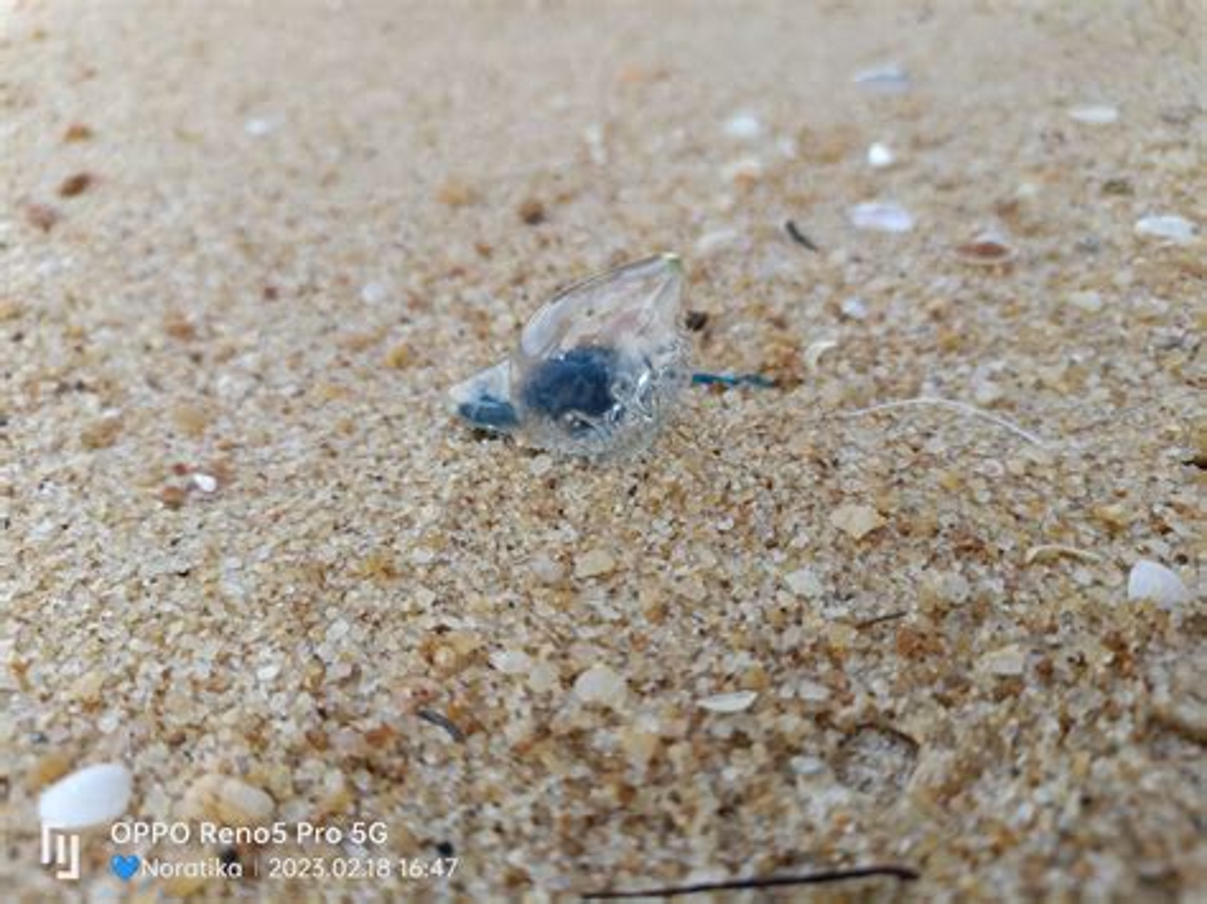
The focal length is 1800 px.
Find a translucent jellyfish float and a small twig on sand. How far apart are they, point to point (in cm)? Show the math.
Translucent jellyfish float: at (594, 365), depth: about 22.4 cm
Small twig on sand: at (956, 408), depth: about 23.4 cm
Gap in the image plane: about 4.7 cm
Depth gap = 23.4 - 22.4 = 1.0 cm
Straight-line distance = sqrt(gap in the image plane^2 + depth gap^2) = sqrt(4.7^2 + 1.0^2) = 4.8 cm
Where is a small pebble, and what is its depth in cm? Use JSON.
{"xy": [227, 800], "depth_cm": 19.2}
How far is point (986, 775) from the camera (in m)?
0.190
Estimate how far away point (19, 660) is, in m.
0.205
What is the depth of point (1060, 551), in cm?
21.0
